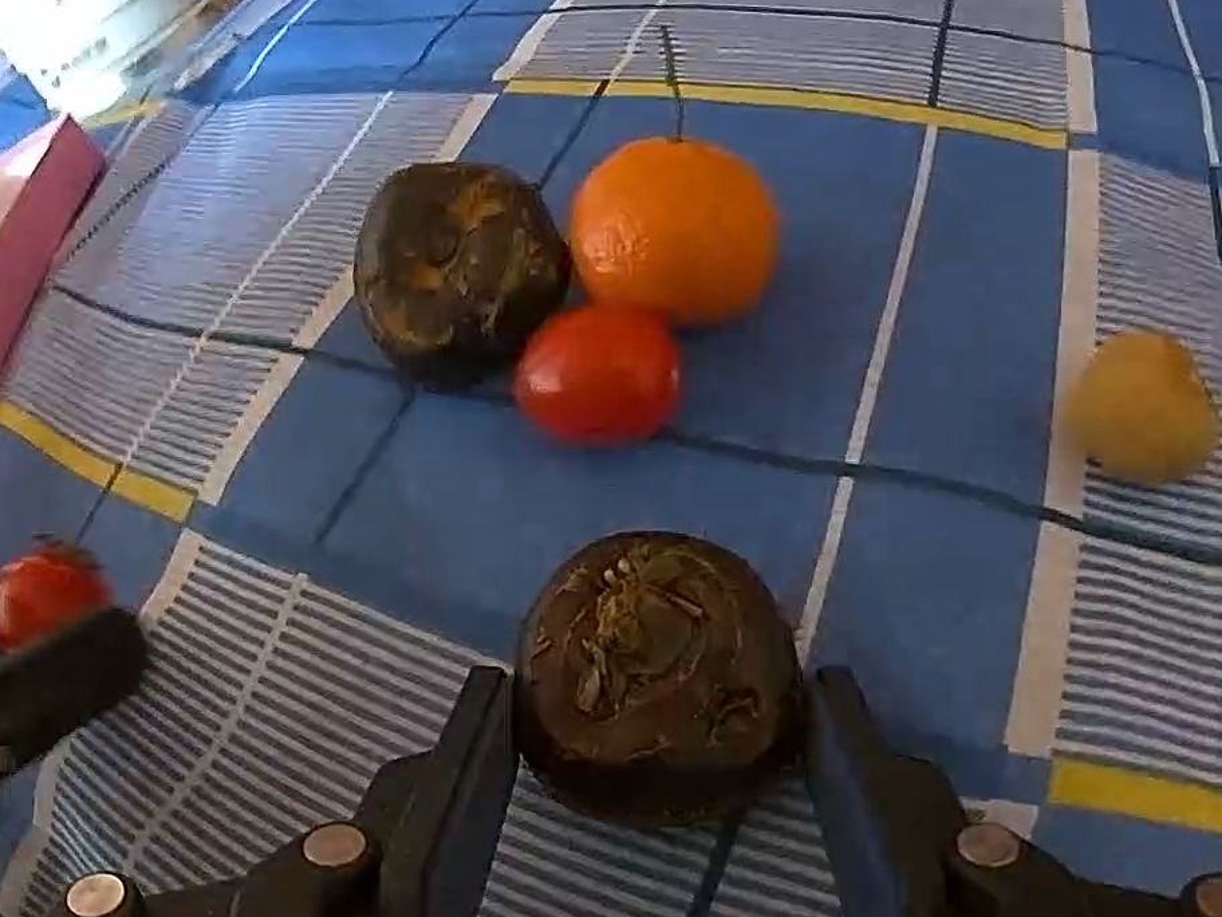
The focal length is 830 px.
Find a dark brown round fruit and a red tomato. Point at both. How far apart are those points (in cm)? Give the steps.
Dark brown round fruit: pixel (659, 673), depth ≈ 11.0 cm
Red tomato: pixel (599, 374), depth ≈ 14.6 cm
Offset across the image ≈ 4.6 cm
Depth offset = 14.6 − 11.0 = 3.6 cm
Straight-line distance = √(offset across the image² + depth offset²) = √(4.6² + 3.6²) = 5.8 cm
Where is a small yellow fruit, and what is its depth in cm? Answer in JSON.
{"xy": [1142, 408], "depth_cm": 12.2}
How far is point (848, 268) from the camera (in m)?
0.172
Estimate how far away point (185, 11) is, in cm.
33.6
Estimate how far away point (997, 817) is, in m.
0.107
